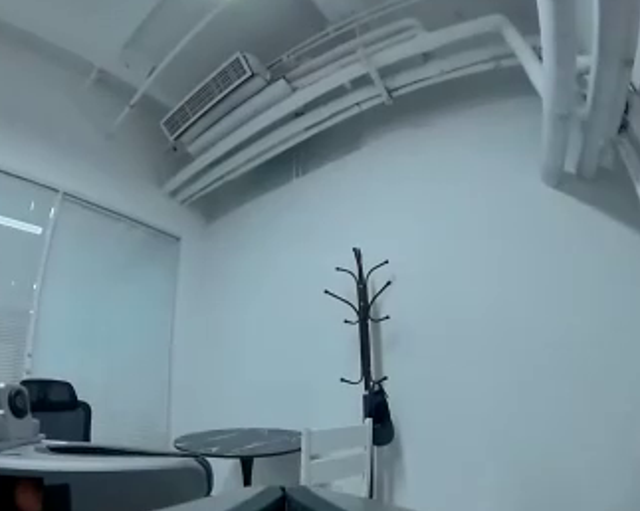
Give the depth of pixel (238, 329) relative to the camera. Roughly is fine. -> around 218 cm
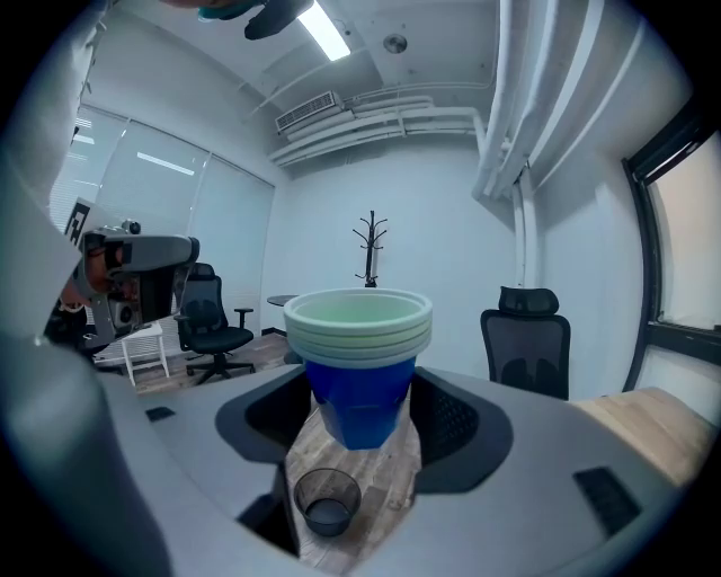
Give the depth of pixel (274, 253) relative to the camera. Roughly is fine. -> around 248 cm
